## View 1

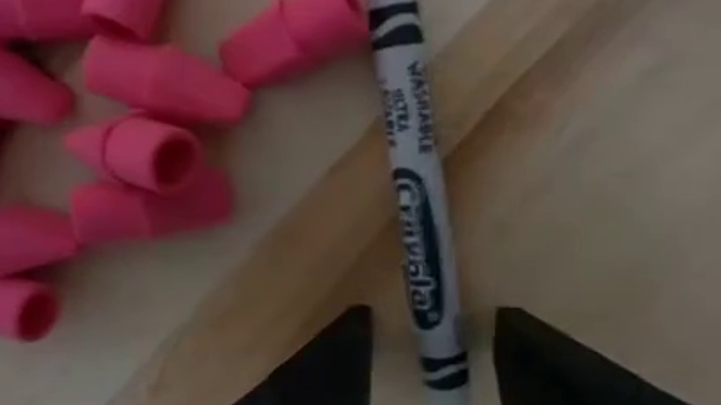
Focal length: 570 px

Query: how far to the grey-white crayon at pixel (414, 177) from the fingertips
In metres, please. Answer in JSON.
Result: {"result_m": 0.032}
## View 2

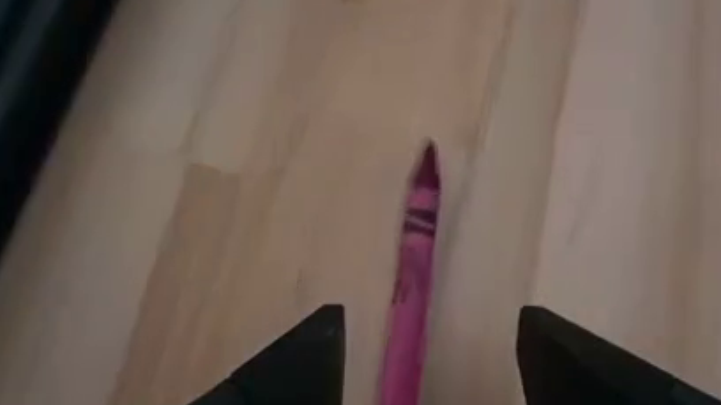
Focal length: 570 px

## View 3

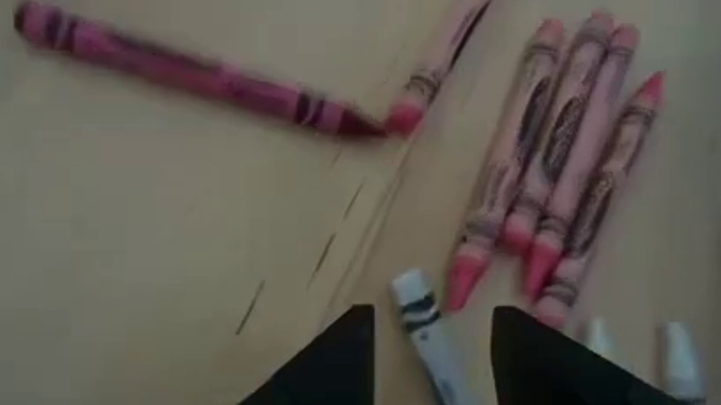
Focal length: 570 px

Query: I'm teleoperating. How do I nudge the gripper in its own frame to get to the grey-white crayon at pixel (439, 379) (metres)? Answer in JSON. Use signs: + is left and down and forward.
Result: {"left_m": -0.002, "down_m": 0.022, "forward_m": 0.018}
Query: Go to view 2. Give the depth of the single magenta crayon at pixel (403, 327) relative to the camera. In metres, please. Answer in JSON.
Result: {"result_m": 0.133}
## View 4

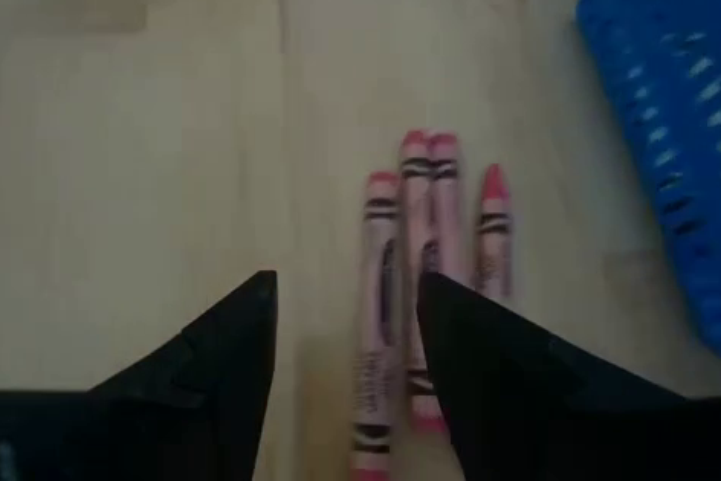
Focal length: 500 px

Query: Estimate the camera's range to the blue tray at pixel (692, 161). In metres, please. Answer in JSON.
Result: {"result_m": 0.132}
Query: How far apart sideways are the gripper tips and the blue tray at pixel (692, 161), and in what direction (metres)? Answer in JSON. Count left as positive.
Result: {"left_m": -0.094}
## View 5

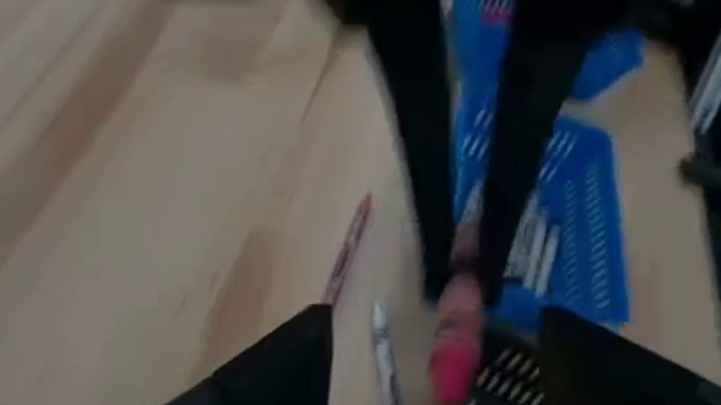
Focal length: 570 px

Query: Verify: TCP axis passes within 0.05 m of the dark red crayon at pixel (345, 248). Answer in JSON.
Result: {"result": false}
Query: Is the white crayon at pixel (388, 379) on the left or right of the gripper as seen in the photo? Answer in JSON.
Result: {"result": "left"}
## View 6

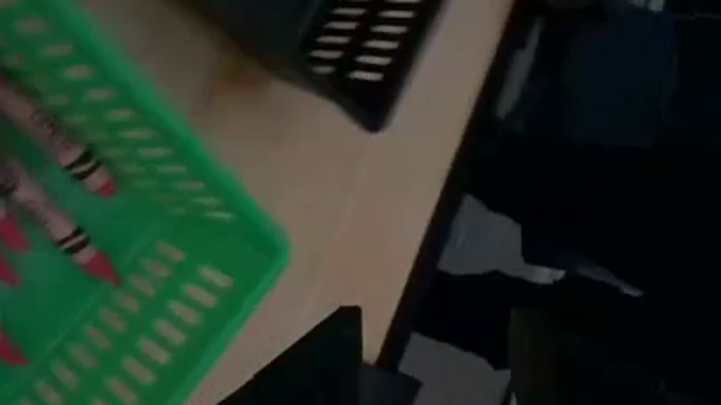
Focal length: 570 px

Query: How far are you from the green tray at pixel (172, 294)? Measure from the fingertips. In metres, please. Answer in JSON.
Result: {"result_m": 0.108}
